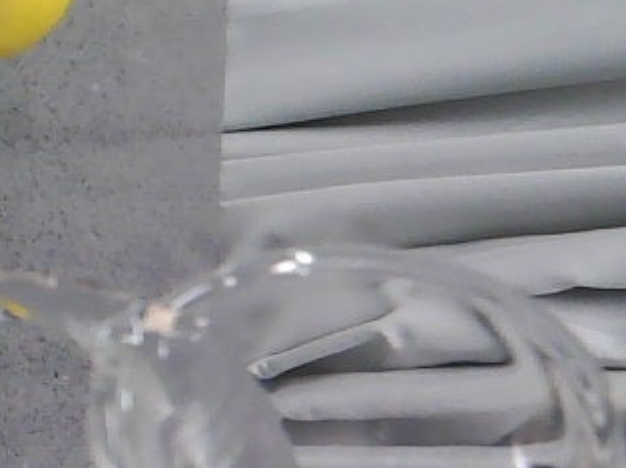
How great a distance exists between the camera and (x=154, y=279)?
0.605 metres

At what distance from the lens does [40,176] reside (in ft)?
1.583

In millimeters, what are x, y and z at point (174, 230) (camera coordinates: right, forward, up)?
(-90, 641, 2)

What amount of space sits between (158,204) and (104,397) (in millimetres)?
540

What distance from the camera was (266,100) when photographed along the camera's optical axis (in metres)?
0.741

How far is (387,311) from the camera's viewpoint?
141mm

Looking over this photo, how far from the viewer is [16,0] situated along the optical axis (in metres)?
0.322

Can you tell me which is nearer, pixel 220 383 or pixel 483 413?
pixel 220 383

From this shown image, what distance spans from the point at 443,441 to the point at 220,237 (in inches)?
23.08

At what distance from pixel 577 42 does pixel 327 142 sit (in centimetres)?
19.0

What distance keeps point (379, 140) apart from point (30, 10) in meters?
0.410

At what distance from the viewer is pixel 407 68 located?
28.05 inches

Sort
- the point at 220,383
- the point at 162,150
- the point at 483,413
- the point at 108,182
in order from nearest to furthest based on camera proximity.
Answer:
the point at 220,383
the point at 483,413
the point at 108,182
the point at 162,150

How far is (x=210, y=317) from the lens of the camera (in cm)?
9.8

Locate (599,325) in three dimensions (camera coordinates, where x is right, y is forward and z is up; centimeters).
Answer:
(18.4, 62.0, -5.9)

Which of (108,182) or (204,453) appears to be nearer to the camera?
(204,453)

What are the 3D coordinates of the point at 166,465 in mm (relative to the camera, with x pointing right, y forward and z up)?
(-14, 94, -22)

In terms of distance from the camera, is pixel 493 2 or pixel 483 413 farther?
pixel 493 2

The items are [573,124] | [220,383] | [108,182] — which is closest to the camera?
[220,383]

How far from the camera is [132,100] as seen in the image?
59.0 centimetres

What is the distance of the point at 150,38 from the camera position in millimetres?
617

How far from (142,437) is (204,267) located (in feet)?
1.979

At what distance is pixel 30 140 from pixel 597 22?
0.404m
